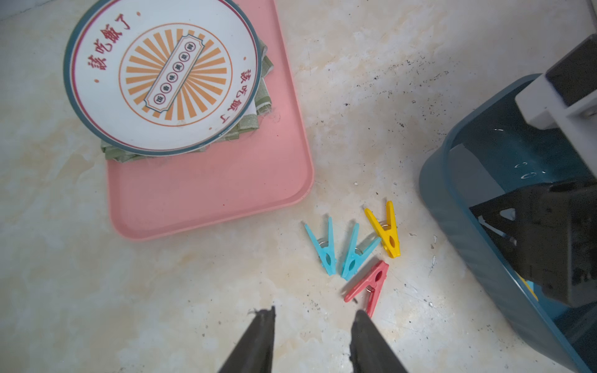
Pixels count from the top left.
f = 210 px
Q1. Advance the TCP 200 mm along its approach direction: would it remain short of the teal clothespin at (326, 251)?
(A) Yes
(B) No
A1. B

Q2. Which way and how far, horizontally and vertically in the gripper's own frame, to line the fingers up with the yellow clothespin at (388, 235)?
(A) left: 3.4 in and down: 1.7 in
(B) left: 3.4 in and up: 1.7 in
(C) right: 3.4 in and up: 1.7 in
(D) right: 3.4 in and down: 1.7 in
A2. D

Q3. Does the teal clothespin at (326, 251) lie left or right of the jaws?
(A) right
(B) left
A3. A

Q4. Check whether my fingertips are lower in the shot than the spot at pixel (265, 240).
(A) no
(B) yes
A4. B

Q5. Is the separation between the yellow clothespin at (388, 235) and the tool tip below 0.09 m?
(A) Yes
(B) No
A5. B

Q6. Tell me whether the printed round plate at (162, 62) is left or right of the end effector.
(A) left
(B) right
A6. A

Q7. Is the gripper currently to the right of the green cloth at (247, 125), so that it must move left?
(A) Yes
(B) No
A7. A

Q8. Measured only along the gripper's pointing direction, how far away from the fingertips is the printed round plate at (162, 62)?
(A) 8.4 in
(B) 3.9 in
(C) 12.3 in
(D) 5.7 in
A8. A

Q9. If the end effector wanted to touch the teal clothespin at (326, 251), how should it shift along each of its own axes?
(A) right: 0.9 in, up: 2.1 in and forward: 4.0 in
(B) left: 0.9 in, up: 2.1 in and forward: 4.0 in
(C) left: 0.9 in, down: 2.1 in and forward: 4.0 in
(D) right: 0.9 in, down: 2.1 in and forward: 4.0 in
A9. D

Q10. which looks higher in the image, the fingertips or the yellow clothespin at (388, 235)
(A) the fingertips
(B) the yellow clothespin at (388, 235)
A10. B

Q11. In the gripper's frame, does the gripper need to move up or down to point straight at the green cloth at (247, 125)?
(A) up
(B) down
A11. A

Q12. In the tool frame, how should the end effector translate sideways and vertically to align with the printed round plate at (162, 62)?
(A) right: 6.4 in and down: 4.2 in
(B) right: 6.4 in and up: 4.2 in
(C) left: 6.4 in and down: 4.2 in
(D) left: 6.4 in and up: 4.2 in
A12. D

